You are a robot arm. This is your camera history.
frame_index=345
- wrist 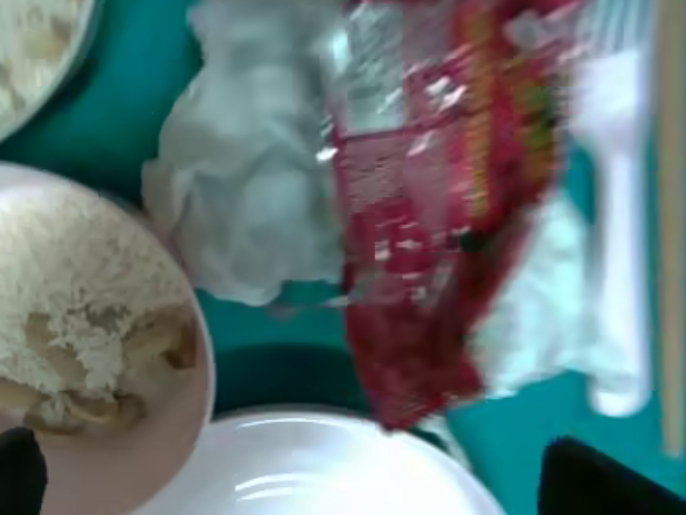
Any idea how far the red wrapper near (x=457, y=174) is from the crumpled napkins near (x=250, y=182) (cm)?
6.4 cm
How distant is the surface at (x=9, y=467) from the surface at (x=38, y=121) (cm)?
13.9 cm
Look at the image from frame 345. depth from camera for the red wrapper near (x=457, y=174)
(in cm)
16.9 cm
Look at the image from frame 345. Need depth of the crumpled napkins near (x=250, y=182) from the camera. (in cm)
17.9 cm
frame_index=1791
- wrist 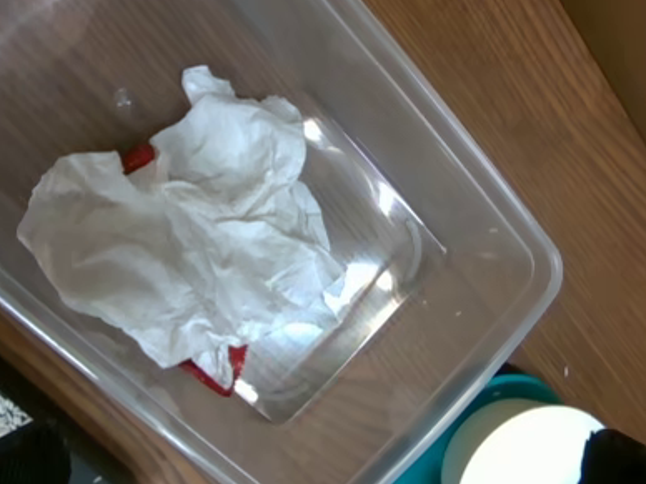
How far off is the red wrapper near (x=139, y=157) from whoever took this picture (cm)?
27.8 cm
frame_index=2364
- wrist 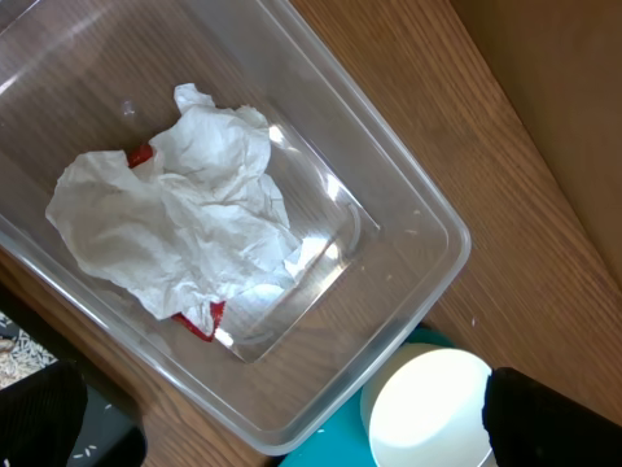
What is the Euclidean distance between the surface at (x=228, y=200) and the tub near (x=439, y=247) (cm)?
14.1 cm
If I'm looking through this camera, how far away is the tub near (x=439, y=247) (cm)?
27.9 cm
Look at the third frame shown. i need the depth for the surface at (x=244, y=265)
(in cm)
26.7 cm
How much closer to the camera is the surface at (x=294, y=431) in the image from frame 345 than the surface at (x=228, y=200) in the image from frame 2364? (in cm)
6.0 cm
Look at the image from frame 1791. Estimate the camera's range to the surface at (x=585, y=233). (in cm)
38.5 cm
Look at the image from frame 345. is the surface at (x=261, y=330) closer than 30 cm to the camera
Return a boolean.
true
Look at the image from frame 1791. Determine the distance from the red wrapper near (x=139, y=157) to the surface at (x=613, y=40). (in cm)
31.1 cm
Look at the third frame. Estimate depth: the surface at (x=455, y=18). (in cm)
36.0 cm
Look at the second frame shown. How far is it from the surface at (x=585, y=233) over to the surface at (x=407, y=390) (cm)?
17.0 cm
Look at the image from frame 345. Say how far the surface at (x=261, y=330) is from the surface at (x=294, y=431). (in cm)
4.0 cm
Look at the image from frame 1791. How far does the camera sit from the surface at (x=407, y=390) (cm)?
35.9 cm
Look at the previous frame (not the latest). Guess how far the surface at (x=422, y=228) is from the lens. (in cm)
35.3 cm
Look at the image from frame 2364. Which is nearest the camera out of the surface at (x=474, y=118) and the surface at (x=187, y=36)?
the surface at (x=187, y=36)
